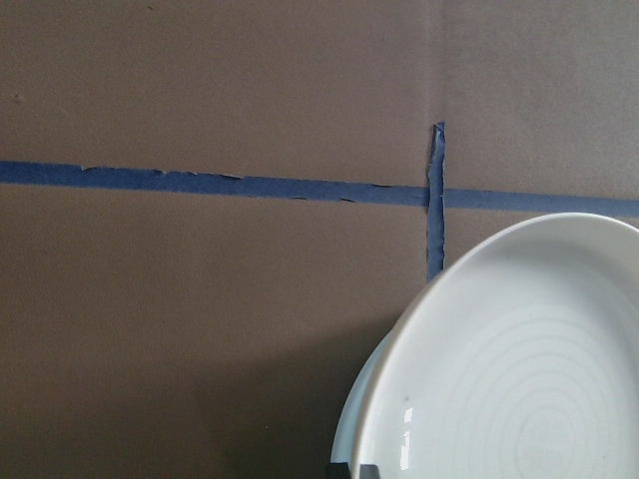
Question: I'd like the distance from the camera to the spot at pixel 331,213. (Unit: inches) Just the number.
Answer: 8.6

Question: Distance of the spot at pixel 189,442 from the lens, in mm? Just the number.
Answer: 198

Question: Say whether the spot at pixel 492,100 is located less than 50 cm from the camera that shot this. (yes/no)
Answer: Yes

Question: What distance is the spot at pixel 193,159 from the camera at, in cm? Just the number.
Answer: 20.9

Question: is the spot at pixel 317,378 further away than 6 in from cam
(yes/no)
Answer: Yes

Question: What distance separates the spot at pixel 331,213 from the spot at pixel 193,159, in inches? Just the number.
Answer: 2.6

